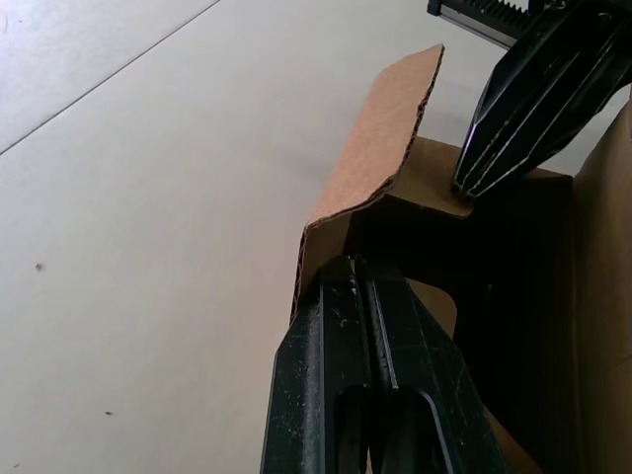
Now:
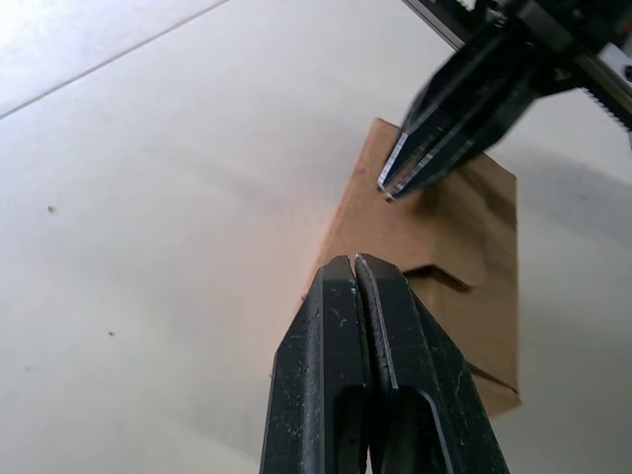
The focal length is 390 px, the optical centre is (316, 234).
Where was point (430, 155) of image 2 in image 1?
moved
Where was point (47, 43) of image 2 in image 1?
[35, 72]
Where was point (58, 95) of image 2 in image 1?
[46, 130]
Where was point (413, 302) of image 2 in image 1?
on the gripper
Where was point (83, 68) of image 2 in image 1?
[73, 95]
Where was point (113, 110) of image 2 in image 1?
[104, 140]
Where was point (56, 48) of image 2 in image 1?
[45, 76]
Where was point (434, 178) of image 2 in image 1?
moved
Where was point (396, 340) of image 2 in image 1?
on the gripper
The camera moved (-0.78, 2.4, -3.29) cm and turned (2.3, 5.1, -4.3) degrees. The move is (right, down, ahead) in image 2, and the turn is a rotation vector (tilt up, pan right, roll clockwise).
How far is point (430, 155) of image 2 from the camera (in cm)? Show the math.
Same point in image 1: it moved, so can't triangulate
Depth ≈ 12.6 cm
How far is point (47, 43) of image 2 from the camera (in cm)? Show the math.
Same point in image 1: (35, 72)
Lens distortion: small
Corrected for the turn = (35, 72) rotated by (-2.3, -5.1, 4.3) degrees = (-2, 57)
Disparity in x = -2 − 47 = -49 px
Pixels from centre = -2 − 316 = -318 px
Depth = (focal length × move right − pixels from centre × move ahead) ÷ disparity = (390 × (-0.78) − (-318) × (-3.29)) ÷ (-49) = (-304.2 − 1046.22) ÷ (-49) = -1350.42 ÷ (-49) = 27.6 cm
